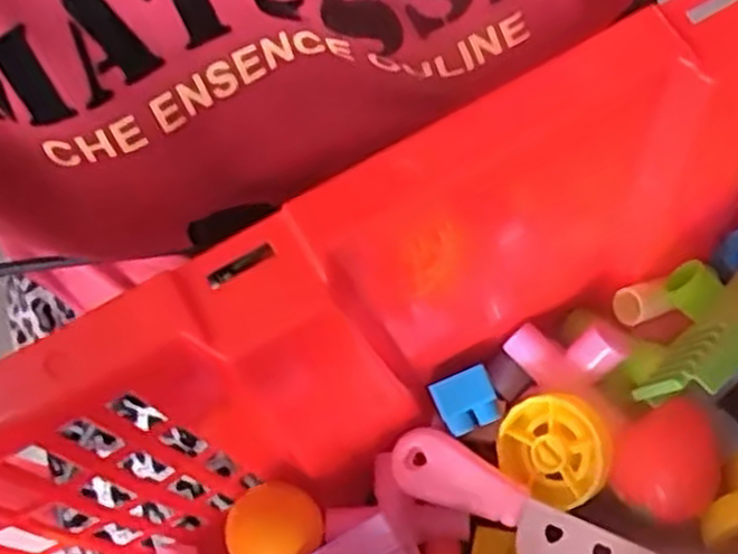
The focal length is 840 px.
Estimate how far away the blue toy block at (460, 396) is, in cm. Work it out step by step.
Opposite edges: (438, 414), (494, 389)
Real size ≈ 2.4 cm
Size in pixels = √((494 - 438)² + (414 - 389)²) = 61 px
Depth = focal length · real size / size in pixels = 840 · 2.4 / 61 = 33.0 cm
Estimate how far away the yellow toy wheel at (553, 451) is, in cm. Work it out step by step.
Opposite edges: (556, 392), (557, 508)
Real size ≈ 4.5 cm
Size in pixels = √((557 - 556)² + (508 - 392)²) = 116 px
Depth = focal length · real size / size in pixels = 840 · 4.5 / 116 = 32.6 cm
